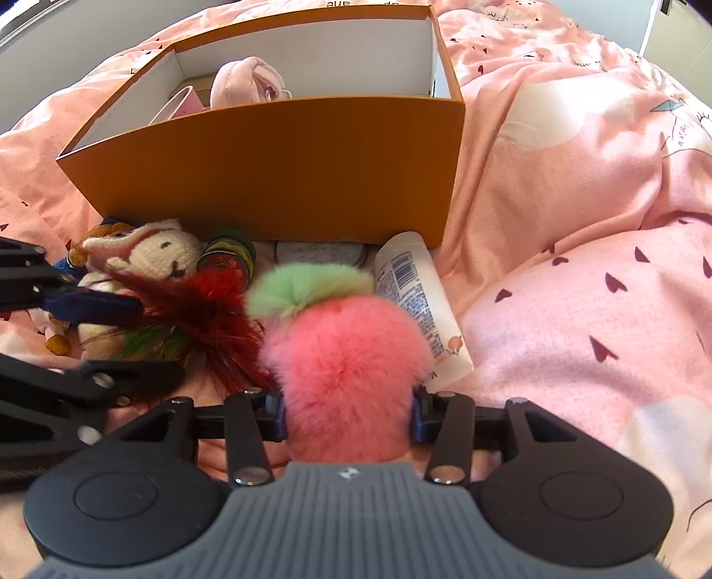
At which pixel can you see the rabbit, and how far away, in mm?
(156, 254), 198 mm

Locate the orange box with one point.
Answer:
(276, 169)

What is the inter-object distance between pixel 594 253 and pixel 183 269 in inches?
10.00

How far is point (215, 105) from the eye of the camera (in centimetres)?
16.3

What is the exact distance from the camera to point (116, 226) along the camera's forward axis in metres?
0.216

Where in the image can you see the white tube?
(418, 307)

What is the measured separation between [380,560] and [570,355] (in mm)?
104

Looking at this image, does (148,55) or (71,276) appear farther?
(148,55)

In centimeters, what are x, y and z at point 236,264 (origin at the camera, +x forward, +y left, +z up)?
(21.3, 7.6, 2.3)

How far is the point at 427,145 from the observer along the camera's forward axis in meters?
0.156

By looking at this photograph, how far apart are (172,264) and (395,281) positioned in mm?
147

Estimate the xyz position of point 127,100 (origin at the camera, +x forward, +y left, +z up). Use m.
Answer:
(0.232, 0.223, 0.199)

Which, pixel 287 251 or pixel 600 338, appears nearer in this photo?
pixel 600 338

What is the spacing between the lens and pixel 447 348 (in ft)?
0.490

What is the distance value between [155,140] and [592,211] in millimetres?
274

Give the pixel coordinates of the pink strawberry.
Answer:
(347, 365)

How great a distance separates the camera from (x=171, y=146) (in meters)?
0.169

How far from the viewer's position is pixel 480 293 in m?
0.187

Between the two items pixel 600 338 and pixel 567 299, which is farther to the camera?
pixel 567 299

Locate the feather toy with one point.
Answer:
[209, 307]

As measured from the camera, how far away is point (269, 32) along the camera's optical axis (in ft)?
0.865

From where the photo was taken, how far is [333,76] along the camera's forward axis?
1.035 feet
